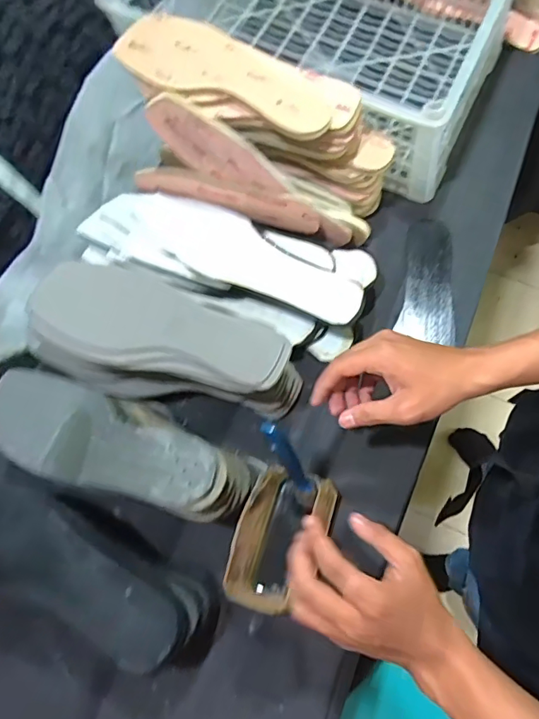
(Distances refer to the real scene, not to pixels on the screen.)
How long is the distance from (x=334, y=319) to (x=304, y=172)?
19.4 centimetres

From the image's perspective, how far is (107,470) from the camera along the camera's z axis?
0.487 metres

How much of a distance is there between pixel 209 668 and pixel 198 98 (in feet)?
1.896

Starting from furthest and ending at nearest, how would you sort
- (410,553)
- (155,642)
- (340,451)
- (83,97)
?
(83,97), (340,451), (155,642), (410,553)

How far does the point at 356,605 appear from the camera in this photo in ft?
1.217

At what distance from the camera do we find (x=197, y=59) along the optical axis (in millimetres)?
533

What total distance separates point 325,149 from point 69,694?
61.2 centimetres

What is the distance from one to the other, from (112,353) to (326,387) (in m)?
0.218

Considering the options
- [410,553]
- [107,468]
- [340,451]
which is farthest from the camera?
[340,451]

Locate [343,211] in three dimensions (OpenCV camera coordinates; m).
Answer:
(0.100, -0.180, 0.581)

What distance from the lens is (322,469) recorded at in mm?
549

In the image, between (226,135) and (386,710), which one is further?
(386,710)

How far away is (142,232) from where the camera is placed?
23.51 inches

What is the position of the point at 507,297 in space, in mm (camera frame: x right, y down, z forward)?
(763, -198, 1391)

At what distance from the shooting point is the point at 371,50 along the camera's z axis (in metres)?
0.694

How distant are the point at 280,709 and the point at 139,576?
19.4 centimetres

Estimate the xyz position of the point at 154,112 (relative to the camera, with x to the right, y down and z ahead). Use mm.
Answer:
(-102, -250, 529)

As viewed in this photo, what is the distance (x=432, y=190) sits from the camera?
60.3 centimetres

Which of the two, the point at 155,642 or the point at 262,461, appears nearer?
the point at 155,642

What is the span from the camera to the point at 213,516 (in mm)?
477

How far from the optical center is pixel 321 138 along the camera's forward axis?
0.503 meters

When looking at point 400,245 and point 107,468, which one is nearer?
point 107,468

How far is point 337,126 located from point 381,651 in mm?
489
